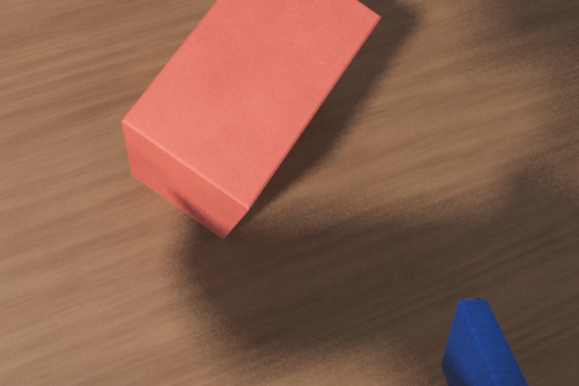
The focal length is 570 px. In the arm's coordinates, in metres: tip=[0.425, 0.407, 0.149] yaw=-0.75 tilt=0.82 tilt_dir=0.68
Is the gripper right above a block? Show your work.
Block: pixel (239, 100)
Going straight down, the gripper lands at: (184, 324)
Offset right in the image ≈ 0.014 m
Offset up in the image ≈ 0.070 m
Image right, in the arm's axes = (cos(yaw), sin(yaw)) = (cos(-0.75), sin(-0.75)) = (0.732, -0.682)
Image up, in the arm's axes = (-sin(yaw), cos(yaw)) = (0.682, 0.732)
Move = offset right × image right + offset up × image up = 0.014 × (0.732, -0.682) + 0.070 × (0.682, 0.732) = (0.058, 0.042) m
Target = tip + move = (0.425, 0.407) + (0.058, 0.042) = (0.483, 0.449) m
Distance to move = √(0.058² + 0.042²) = 0.072 m
Lined up (within 0.02 m)? 0.072 ≥ 0.02, so no
